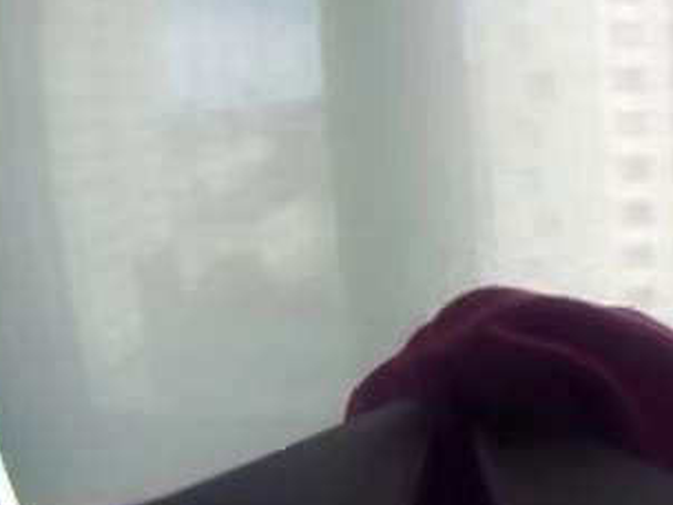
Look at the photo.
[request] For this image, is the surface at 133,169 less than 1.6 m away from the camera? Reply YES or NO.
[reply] YES
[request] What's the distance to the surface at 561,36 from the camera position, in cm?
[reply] About 63.9 cm
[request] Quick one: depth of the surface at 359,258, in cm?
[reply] About 72.4 cm
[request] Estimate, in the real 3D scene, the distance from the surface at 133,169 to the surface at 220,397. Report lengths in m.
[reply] About 0.249 m
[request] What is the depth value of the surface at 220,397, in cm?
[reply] About 78.5 cm
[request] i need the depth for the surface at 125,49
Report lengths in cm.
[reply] About 72.4 cm
